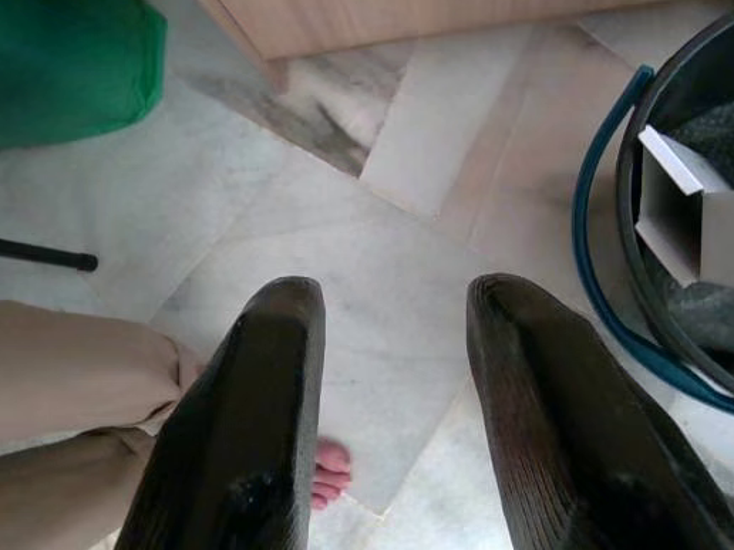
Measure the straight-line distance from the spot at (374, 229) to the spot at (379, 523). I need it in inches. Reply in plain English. The distance separating the spot at (374, 229) and the spot at (379, 523) is roughly 13.4 inches.
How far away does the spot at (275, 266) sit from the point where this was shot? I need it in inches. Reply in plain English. The spot at (275, 266) lies at roughly 28.4 inches from the camera.
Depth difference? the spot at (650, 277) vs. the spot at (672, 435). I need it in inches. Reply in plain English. Compared with the spot at (672, 435), the spot at (650, 277) is farther from the lens by 14.0 inches.
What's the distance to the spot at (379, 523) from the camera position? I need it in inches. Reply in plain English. The distance between the lens and the spot at (379, 523) is 26.1 inches.
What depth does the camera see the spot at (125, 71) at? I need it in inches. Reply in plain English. The spot at (125, 71) lies at roughly 29.1 inches from the camera.
